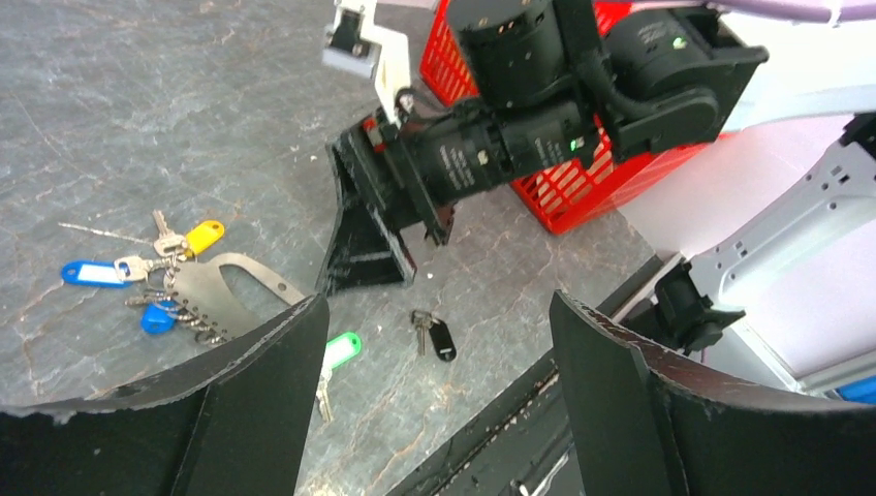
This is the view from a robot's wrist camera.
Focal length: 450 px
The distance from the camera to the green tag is 41.3 cm.
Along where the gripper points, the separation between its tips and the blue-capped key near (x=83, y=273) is 12.8 cm.
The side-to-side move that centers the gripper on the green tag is 9.0 cm to the left.
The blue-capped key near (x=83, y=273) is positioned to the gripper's left.
